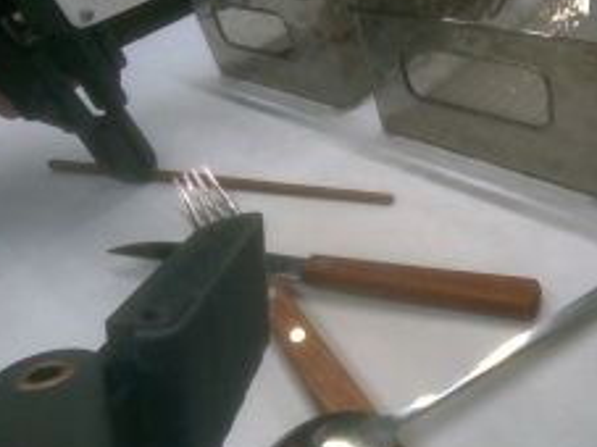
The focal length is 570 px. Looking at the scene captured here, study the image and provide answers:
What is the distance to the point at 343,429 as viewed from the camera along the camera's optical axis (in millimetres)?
185

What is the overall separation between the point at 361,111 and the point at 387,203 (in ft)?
0.32

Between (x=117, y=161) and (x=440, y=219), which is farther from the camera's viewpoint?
(x=117, y=161)

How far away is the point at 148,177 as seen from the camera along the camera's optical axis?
0.37 meters

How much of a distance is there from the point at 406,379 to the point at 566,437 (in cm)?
5.9

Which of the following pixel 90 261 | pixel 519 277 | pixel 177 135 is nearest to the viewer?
pixel 519 277

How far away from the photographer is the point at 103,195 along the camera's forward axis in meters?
0.37

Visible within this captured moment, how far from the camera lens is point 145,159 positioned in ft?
1.20

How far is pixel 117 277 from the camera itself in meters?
0.30

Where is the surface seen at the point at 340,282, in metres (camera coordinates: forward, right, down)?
(0.238, 0.018, 0.024)

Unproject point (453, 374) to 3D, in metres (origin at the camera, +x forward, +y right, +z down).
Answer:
(0.201, 0.056, 0.055)

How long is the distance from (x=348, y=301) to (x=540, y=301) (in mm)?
80

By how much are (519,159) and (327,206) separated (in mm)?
99

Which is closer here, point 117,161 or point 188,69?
point 117,161

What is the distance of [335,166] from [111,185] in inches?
5.69

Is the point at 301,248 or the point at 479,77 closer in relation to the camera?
the point at 301,248

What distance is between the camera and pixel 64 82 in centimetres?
33.0

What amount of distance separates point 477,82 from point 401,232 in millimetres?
138

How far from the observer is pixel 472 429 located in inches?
7.23

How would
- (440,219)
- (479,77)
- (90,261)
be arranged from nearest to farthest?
(440,219) → (90,261) → (479,77)

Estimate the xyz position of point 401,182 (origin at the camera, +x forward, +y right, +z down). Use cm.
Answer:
(29.4, 5.4, -2.1)

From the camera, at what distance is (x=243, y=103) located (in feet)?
1.36

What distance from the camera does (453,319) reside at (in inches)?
8.61
